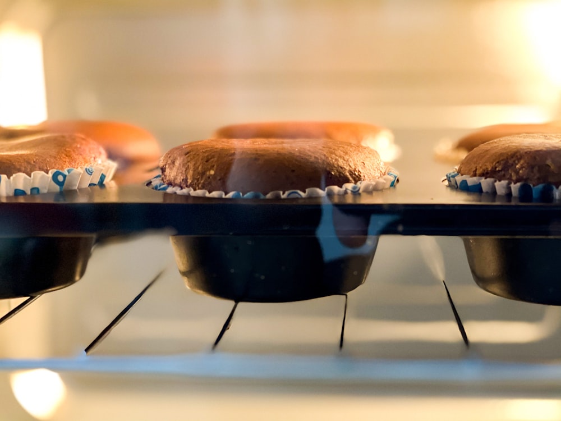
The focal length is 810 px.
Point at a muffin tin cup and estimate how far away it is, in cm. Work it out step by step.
Pixel: (272, 265)
Opposite edges: (178, 265), (369, 265)
Apparent size = 369 − 178 = 191 px
Physical size ≈ 5.9 cm
Depth = focal length × physical size ÷ apparent size = 810 × 5.9 ÷ 191 = 25.0 cm
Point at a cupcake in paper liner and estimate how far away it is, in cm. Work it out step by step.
Pixel: (272, 169)
Opposite edges: (146, 184), (392, 169)
Apparent size = √((392 − 146)² + (184 − 169)²) = 246 px
Physical size ≈ 7.5 cm
Depth = focal length × physical size ÷ apparent size = 810 × 7.5 ÷ 246 = 24.7 cm
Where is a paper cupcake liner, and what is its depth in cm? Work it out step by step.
Pixel: (294, 193)
Opposite edges: (148, 186), (395, 184)
Apparent size = √((395 − 148)² + (186 − 184)²) = 247 px
Physical size ≈ 7.6 cm
Depth = focal length × physical size ÷ apparent size = 810 × 7.6 ÷ 247 = 24.9 cm
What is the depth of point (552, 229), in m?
0.224
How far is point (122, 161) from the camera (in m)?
0.267
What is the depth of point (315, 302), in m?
0.254
